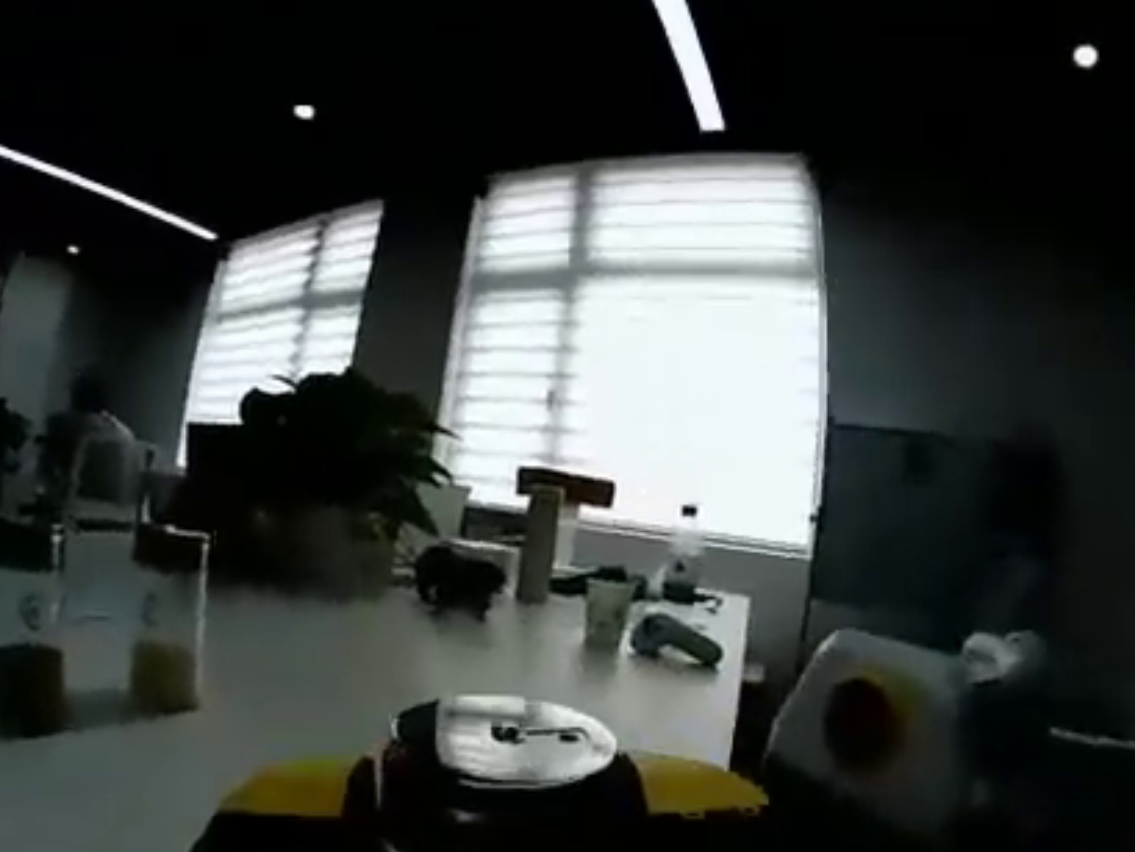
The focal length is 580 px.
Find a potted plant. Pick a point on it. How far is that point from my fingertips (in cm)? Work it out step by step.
Where the fingertips would meet: at (488, 727), depth ≈ 12.4 cm
Potted plant: at (334, 450), depth ≈ 91.3 cm
Forward = object depth − fingertip depth = 91.3 − 12.4 = 78.9 cm
Right of the fingertips ≈ -26.4 cm
Down from the fingertips ≈ -13.3 cm
Straight-line distance = √(forward² + right² + down²) = √(78.9² + (-26.4)² + (-13.3)²) = 84.3 cm
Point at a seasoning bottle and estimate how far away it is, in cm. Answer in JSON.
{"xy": [167, 553], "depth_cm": 32.9}
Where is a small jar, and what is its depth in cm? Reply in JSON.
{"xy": [20, 548], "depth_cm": 23.3}
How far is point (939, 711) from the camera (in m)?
0.11
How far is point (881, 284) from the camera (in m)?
1.81
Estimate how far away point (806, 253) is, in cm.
204.2
